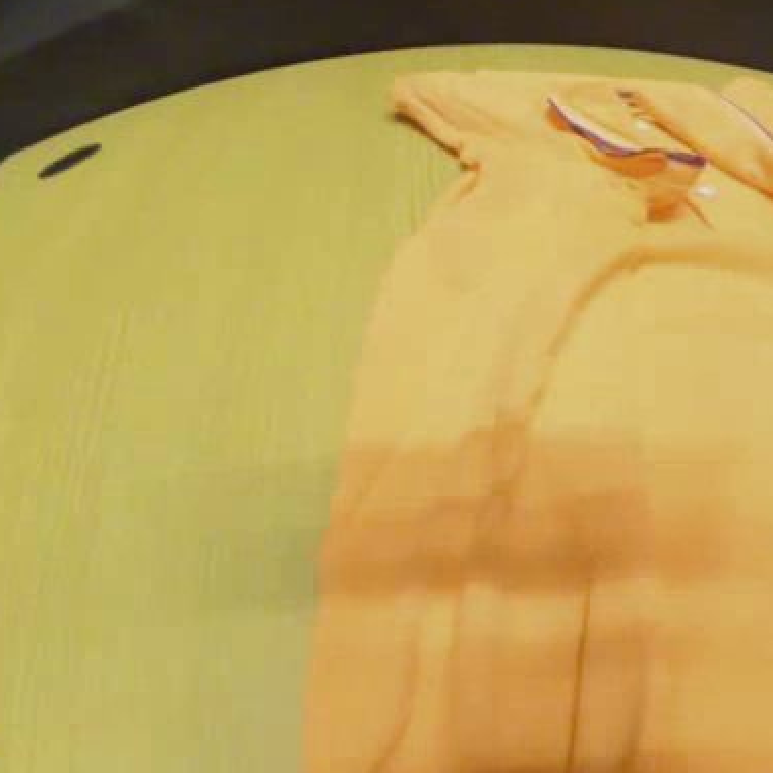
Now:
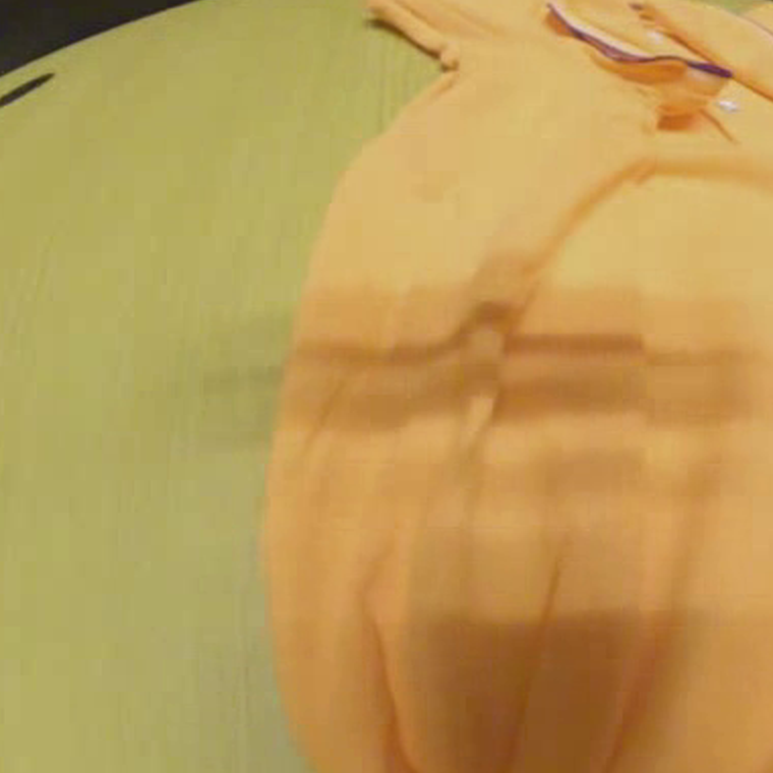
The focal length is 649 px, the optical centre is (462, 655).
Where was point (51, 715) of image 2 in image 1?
[127, 719]
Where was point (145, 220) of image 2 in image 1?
[216, 293]
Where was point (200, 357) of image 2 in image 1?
[275, 412]
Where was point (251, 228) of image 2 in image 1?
[313, 305]
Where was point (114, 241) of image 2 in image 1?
[189, 309]
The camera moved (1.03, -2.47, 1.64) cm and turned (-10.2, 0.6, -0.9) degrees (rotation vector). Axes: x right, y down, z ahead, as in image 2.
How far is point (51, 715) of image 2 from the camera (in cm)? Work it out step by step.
Same point in image 1: (127, 719)
Lens distortion: too large to triangulate
Estimated depth ≈ 12.8 cm
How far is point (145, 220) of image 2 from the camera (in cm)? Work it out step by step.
Same point in image 1: (216, 293)
Lens distortion: too large to triangulate
Estimated depth ≈ 13.3 cm
